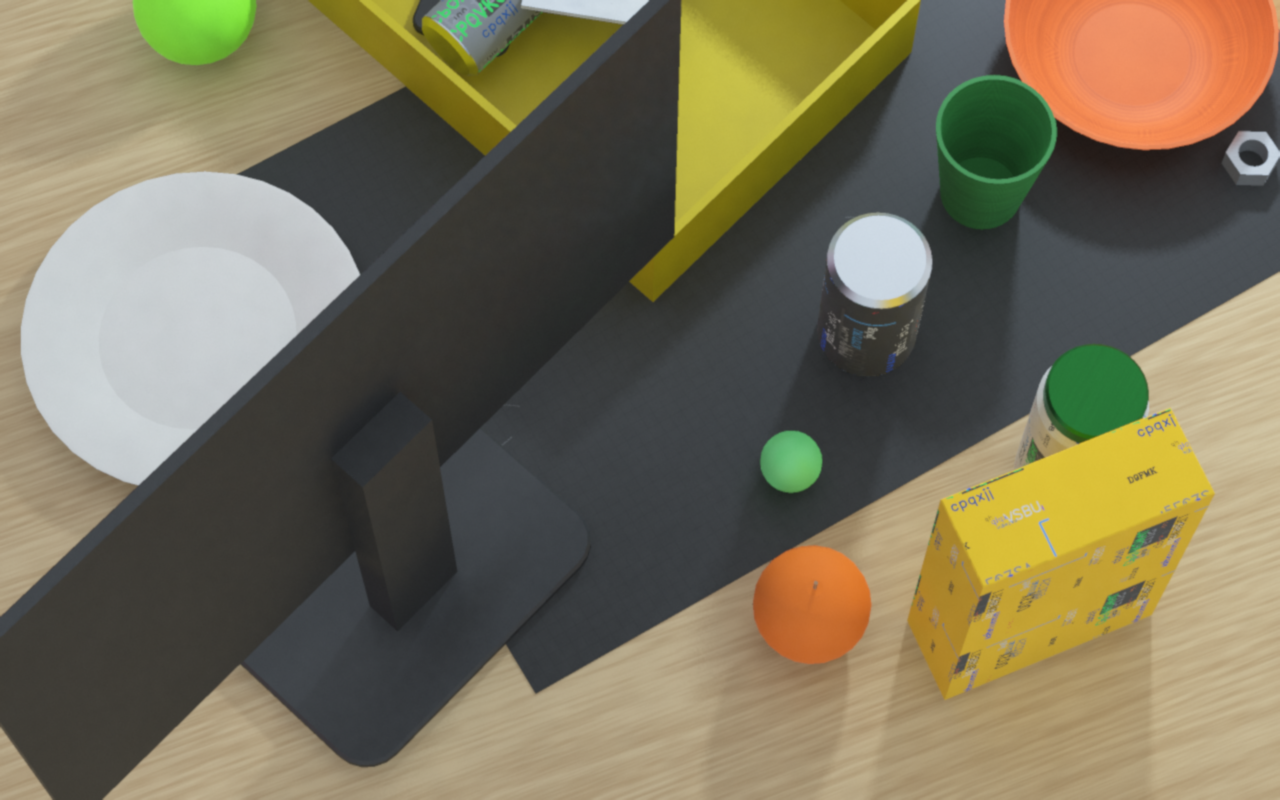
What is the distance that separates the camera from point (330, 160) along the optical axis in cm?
209.2

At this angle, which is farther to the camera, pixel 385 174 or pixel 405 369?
pixel 385 174

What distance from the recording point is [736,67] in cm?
211.5

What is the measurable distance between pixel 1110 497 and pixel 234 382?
60.4 cm

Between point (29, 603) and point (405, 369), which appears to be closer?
point (29, 603)

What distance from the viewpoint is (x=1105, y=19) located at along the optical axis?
2128mm

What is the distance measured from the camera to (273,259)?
2.06m

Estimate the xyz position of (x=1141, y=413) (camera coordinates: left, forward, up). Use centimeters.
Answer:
(-30.4, 186.5, -0.8)

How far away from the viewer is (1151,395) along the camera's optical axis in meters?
2.03

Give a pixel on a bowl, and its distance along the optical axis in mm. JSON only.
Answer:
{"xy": [1144, 64], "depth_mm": 2116}

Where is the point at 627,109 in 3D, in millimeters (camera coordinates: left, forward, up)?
(7, 1711, 162)

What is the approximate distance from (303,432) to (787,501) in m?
0.45

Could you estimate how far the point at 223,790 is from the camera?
1.93m

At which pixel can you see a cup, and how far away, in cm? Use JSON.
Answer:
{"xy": [991, 147], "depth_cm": 207.7}

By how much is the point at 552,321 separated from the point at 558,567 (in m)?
0.19

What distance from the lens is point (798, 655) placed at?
1922mm

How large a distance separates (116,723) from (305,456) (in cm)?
19.7

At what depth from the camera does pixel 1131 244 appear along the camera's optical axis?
2.07 meters
